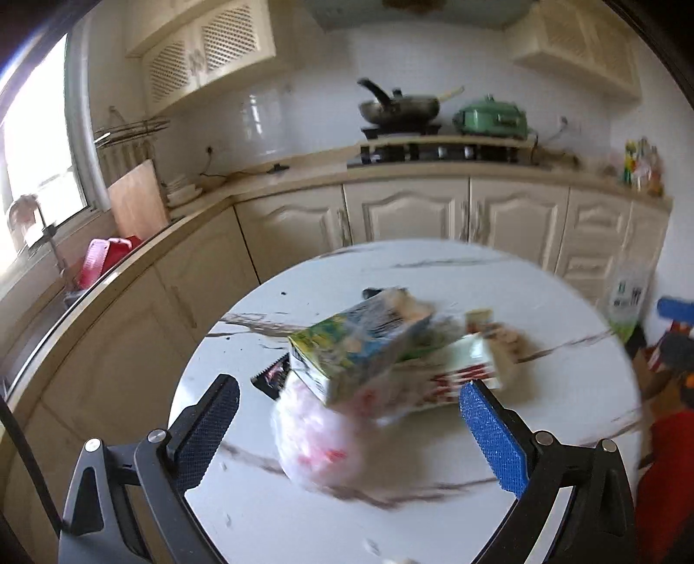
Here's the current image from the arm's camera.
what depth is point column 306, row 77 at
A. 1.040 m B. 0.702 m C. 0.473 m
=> A
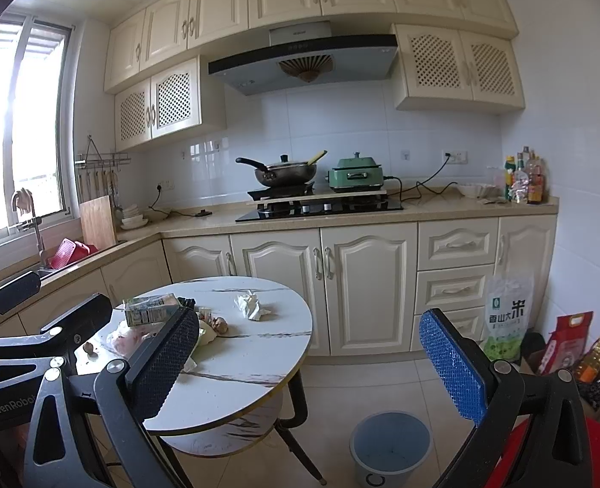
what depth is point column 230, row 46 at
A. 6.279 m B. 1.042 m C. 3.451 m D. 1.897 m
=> B
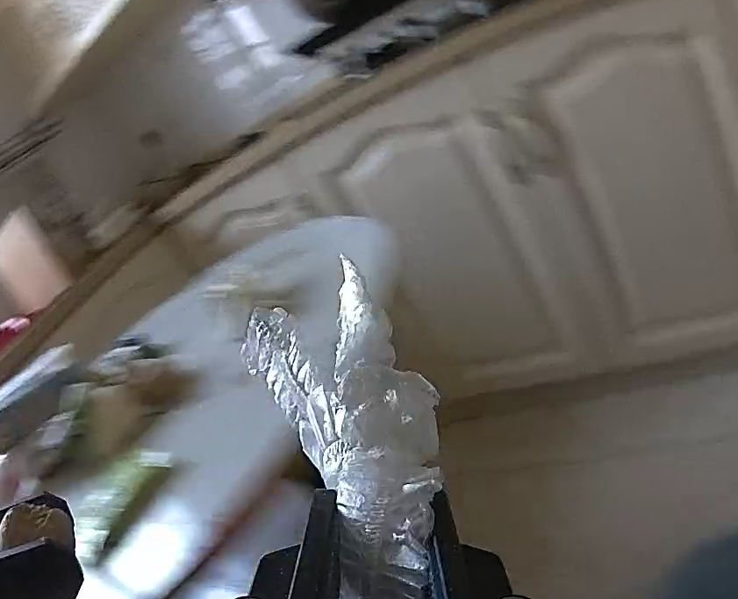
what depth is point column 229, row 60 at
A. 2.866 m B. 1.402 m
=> B
